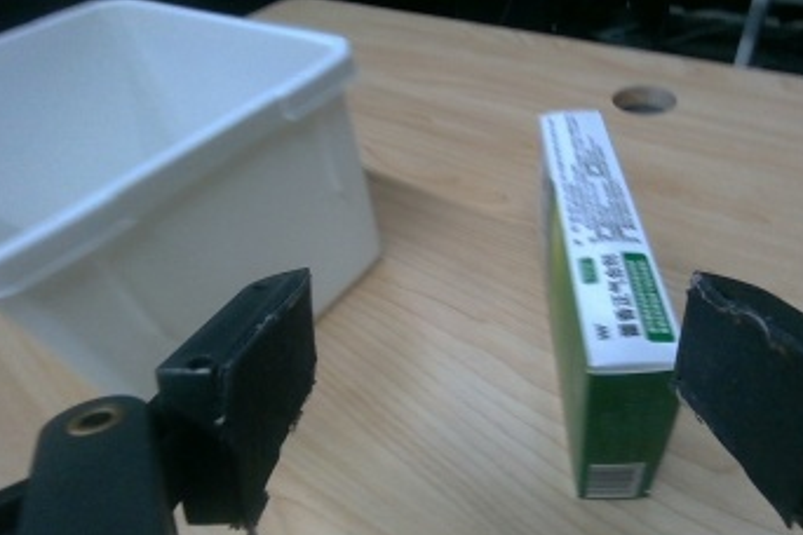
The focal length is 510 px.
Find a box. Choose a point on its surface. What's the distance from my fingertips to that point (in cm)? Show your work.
Where the fingertips would meet: at (485, 308), depth ~ 11.2 cm
Box: at (613, 327), depth ~ 14.8 cm
Forward = object depth - fingertip depth = 14.8 - 11.2 = 3.6 cm
Right of the fingertips ~ 4.0 cm
Down from the fingertips ~ 0.8 cm
Straight-line distance = sqrt(forward**2 + right**2 + down**2) = sqrt(3.6**2 + 4.0**2 + 0.8**2) = 5.4 cm
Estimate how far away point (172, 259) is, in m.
0.198
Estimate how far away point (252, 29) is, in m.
0.265
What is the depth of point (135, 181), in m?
0.172
